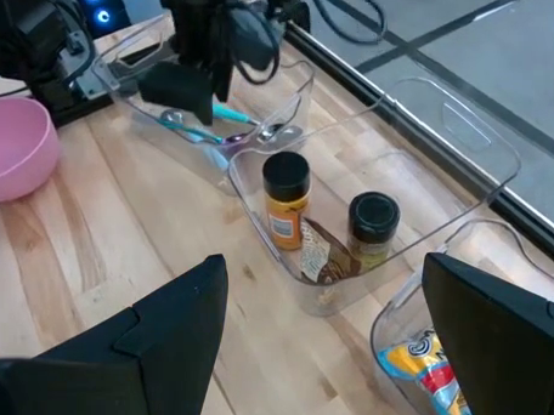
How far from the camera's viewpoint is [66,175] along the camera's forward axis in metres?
0.541

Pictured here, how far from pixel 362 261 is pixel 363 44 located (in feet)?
6.479

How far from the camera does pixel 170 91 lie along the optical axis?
0.374 metres

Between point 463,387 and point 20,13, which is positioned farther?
point 20,13

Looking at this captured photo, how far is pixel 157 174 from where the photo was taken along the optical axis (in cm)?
53.0

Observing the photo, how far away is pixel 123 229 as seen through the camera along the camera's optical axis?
0.483 meters

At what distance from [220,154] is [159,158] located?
0.275 ft

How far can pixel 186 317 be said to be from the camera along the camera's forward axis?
75 mm

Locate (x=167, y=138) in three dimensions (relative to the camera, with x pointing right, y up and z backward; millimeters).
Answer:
(-154, 96, -565)

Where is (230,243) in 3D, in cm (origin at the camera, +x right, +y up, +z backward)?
(-5.3, -4.1, -46.0)

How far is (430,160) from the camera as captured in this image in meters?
0.505

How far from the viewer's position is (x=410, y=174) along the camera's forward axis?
1.626ft

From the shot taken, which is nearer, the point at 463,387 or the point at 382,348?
the point at 463,387

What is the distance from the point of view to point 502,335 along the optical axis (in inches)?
3.01

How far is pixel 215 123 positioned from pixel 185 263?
0.224m

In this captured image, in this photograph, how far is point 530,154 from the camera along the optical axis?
1625 millimetres

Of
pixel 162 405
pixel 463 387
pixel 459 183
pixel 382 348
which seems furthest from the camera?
pixel 459 183

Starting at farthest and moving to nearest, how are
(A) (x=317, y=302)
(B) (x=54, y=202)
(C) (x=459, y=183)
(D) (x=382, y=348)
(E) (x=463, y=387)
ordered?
(B) (x=54, y=202), (C) (x=459, y=183), (A) (x=317, y=302), (D) (x=382, y=348), (E) (x=463, y=387)

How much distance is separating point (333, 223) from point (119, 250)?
0.250 m

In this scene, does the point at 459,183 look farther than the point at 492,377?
Yes

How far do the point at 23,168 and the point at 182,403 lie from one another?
48.4 cm

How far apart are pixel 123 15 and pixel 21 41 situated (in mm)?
1933

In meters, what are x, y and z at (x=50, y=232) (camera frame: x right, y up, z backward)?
(-0.273, -0.030, -0.490)
